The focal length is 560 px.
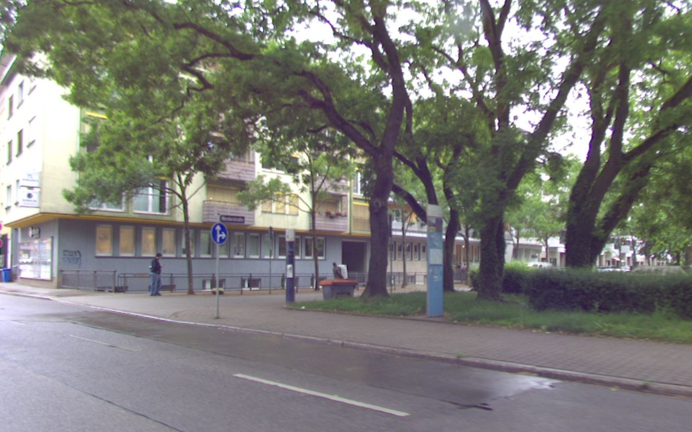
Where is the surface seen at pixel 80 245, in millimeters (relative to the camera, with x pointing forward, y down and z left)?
(31078, 1592, 14333)

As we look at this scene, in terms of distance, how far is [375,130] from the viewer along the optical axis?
24472mm

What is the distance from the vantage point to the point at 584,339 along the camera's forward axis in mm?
9910

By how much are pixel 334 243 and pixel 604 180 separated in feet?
96.8

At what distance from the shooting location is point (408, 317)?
1394 cm

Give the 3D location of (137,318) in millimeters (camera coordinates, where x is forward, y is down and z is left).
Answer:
(16347, 2912, 5980)

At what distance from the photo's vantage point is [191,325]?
14.8 meters

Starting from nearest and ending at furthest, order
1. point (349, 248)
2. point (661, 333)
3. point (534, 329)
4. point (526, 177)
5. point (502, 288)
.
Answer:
point (661, 333), point (534, 329), point (526, 177), point (502, 288), point (349, 248)

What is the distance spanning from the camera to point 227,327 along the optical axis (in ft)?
44.1

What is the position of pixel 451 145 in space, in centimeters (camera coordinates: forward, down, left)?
(2192, -269, -422)

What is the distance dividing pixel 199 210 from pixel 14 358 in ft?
88.2

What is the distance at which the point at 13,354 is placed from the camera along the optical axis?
917cm

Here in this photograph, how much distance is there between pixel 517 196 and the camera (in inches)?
562

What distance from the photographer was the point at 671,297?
1194 centimetres

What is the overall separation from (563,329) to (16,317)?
14558mm

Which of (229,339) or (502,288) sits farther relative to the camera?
(502,288)

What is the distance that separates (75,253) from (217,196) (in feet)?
30.1

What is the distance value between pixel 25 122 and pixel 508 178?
1139 inches

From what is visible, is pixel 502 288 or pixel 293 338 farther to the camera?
pixel 502 288

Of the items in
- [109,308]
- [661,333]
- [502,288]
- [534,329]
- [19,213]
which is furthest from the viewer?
[19,213]

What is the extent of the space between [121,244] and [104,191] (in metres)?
10.5

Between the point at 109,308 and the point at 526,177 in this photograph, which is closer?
the point at 526,177

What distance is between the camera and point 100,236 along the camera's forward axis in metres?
32.2
